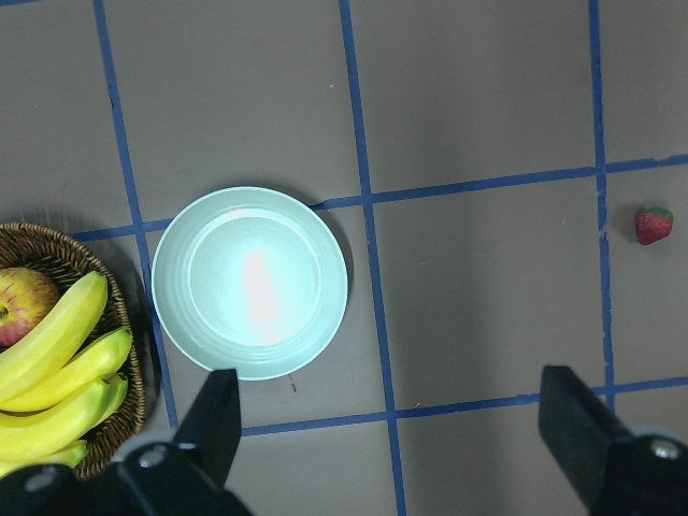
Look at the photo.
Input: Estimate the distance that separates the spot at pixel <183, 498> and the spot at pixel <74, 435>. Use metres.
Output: around 0.470 m
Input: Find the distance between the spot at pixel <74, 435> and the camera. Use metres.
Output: around 0.469 m
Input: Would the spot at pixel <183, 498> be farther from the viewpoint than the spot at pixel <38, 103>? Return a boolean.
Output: false
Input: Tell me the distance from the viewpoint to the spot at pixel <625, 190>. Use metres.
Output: around 0.511 m
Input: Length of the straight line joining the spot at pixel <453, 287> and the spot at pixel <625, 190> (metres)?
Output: around 0.200 m
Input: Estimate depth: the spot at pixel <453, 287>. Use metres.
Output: around 0.526 m
